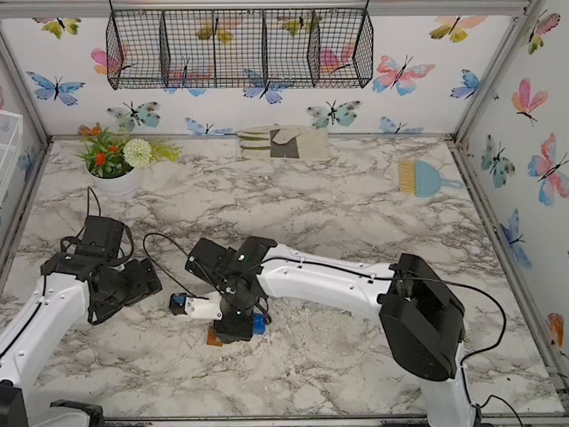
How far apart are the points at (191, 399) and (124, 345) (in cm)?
17.3
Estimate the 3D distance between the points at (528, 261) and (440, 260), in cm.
20.5
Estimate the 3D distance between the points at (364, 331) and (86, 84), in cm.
89.1
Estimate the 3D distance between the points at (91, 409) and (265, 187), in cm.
64.2
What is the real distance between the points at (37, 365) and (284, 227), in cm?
66.9
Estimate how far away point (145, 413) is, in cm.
79.5
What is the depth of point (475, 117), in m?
1.19
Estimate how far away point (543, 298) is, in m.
0.96
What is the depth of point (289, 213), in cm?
106.9
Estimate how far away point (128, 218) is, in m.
1.07
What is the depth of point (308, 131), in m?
1.25
